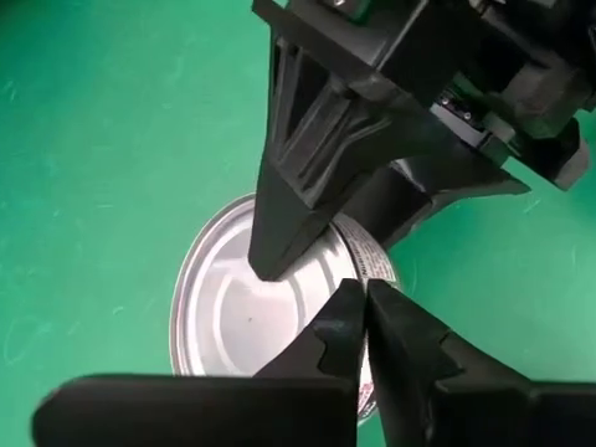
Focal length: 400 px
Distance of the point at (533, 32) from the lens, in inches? approximately 3.5 in
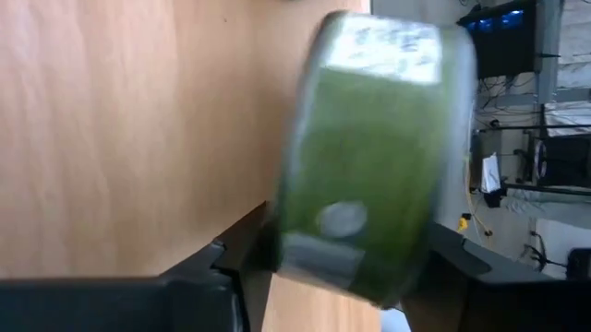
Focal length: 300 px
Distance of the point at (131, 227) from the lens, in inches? approximately 3.8 in
